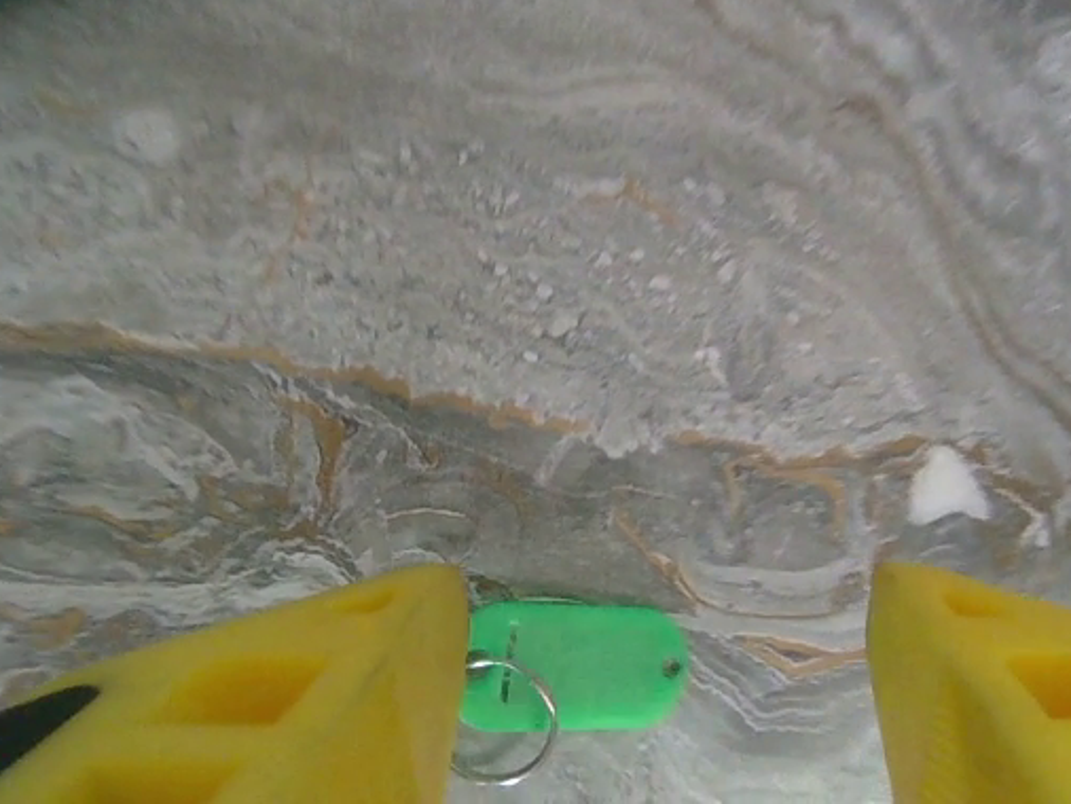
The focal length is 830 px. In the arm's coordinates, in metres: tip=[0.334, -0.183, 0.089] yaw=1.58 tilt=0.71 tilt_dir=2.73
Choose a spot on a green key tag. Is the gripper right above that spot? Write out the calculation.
Green key tag: at (610, 665)
Spot straight below the gripper: (542, 548)
Error right in the image: about 0.013 m
Error up in the image: about -0.022 m
Image right, in the arm's axes = (cos(yaw), sin(yaw)) = (cos(1.58), sin(1.58)) = (-0.009, 1.000)
Image up, in the arm's axes = (-sin(yaw), cos(yaw)) = (-1.000, -0.009)
Move = error right * image right + error up * image up = 0.013 * (-0.009, 1.000) + (-0.022) * (-1.000, -0.009) = (0.022, 0.013) m
Target = tip + move = (0.334, -0.183) + (0.022, 0.013) = (0.356, -0.170) m
Distance to move = sqrt(0.022^2 + 0.013^2) = 0.026 m
Lined up (within 0.02 m)? 0.026 >= 0.02, so no
